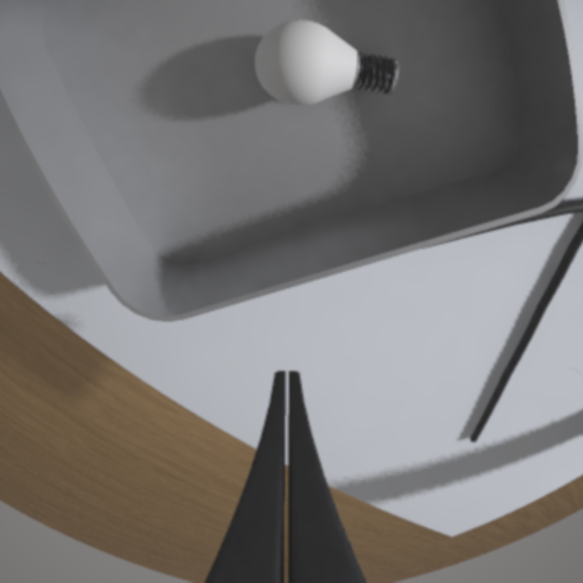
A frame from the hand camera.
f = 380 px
> How far forward is the tray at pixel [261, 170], measured from the fingertips along where the gripper points? [meters]
0.061 m
> Nearer to the end effector: the spot at pixel [582, 237] or the bulb?
the bulb
> Need the left-right offset of the tray wrt the fingertips. [meters]
0.010 m left
> can u tell if the spot at pixel [483, 125] is left or right of gripper
right
